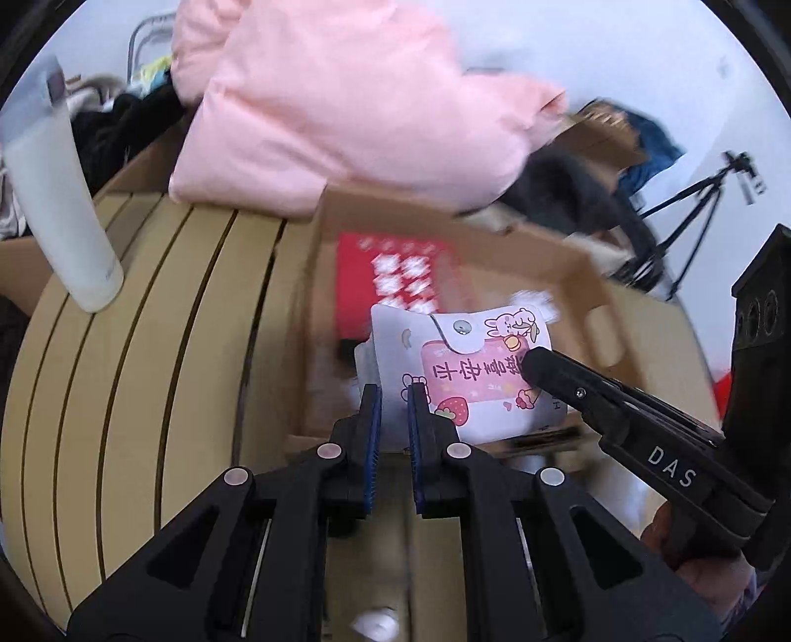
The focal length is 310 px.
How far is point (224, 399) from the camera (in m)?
0.186
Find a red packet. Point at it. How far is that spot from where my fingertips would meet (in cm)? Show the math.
Where the fingertips would meet: at (392, 394), depth ≈ 13.1 cm
Red packet: at (413, 275), depth ≈ 24.5 cm
Forward = object depth − fingertip depth = 24.5 − 13.1 = 11.4 cm
Right of the fingertips ≈ 1.7 cm
Down from the fingertips ≈ -6.7 cm
Total distance = √(forward² + right² + down²) = √(11.4² + 1.7² + (-6.7)²) = 13.3 cm
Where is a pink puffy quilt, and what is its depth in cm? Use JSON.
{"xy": [314, 92], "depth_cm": 19.3}
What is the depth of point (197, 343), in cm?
20.1
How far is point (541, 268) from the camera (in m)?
0.328
